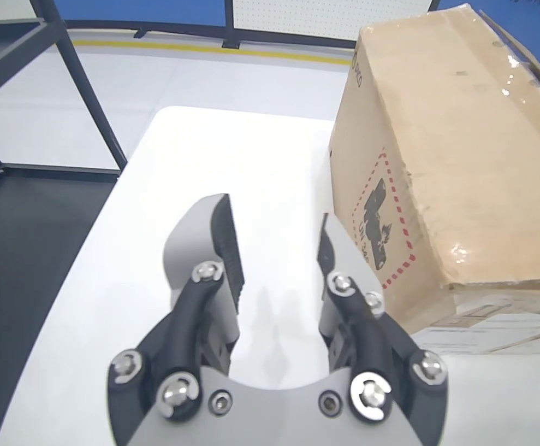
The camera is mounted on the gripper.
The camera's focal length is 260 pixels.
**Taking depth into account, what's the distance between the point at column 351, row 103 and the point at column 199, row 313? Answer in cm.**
Straight line: 27.8 cm.

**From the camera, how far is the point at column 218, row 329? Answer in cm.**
It's 9.1 cm away.

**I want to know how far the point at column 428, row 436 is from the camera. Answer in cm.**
About 5.7 cm from the camera.

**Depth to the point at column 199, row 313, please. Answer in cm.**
7.9 cm, roughly.

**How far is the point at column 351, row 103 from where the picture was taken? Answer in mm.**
Roughly 279 mm from the viewpoint.

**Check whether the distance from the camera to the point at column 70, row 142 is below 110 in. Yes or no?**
Yes.

